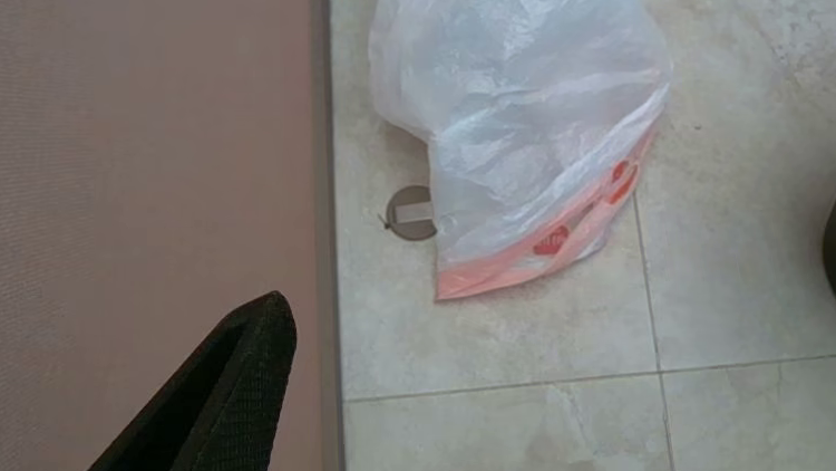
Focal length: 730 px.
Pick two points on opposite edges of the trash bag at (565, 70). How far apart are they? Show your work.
Actual span ≈ 26.2 cm
Edges: (398, 125), (663, 39)
Apparent span = sqrt((663 - 398)^2 + (125 - 39)^2) = 279 px
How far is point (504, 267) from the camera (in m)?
0.684
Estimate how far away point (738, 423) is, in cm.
67.6
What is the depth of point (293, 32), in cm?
64.2
